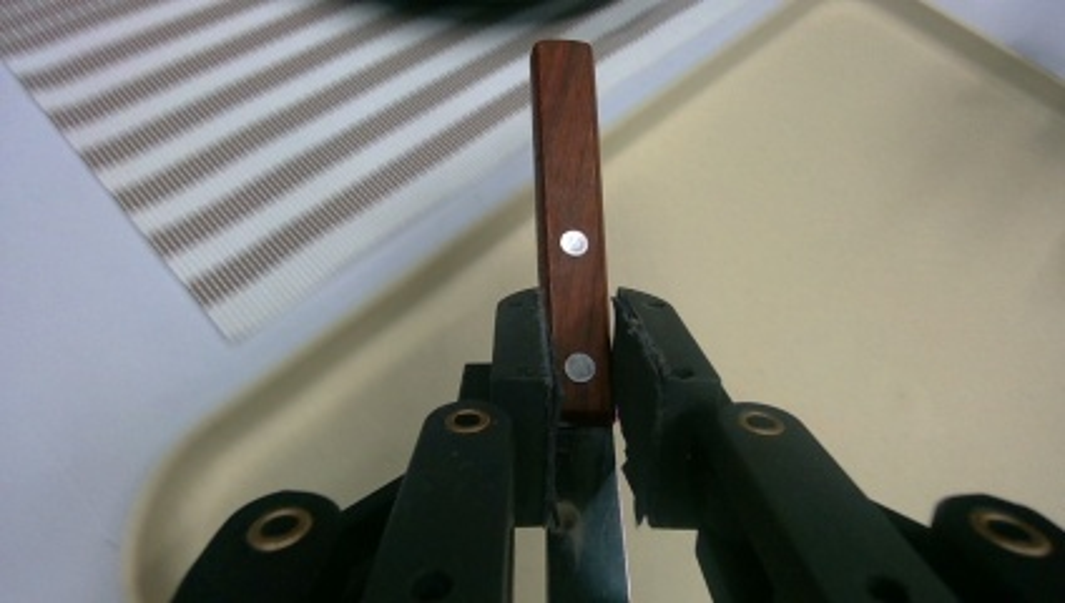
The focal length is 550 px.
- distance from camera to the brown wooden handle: 104 mm
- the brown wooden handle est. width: 11 mm
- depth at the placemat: 199 mm
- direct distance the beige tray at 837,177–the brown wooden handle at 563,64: 163 mm
